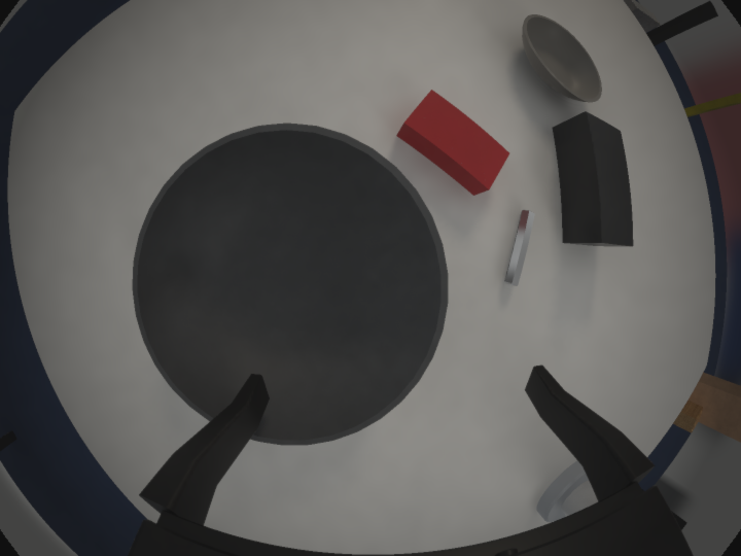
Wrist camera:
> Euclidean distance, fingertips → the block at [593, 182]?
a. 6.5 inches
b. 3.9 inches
a.
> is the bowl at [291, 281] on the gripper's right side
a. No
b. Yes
a.
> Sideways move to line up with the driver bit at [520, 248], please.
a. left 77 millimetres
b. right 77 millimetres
b.
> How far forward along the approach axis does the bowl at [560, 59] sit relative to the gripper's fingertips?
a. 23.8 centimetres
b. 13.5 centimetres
b.
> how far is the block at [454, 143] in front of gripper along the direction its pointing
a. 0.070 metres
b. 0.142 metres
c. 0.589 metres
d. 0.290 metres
a.
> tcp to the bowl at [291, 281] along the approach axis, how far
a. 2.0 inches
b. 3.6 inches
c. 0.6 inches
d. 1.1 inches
a.
